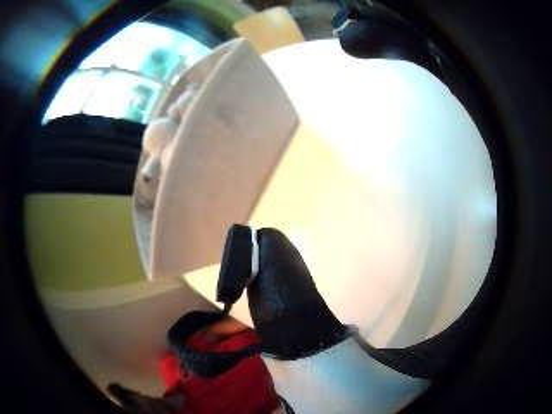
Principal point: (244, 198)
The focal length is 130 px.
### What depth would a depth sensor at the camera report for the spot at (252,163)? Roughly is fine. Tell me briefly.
Depth: 17 cm.

